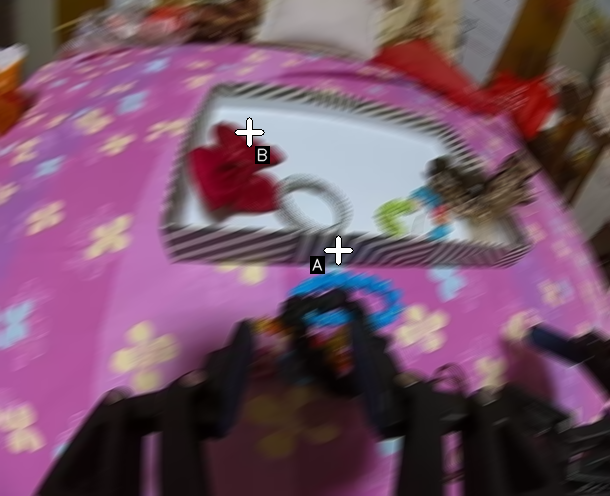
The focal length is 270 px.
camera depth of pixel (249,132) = 10.5 inches
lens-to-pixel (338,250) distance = 6.8 inches
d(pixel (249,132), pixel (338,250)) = 6.9 inches
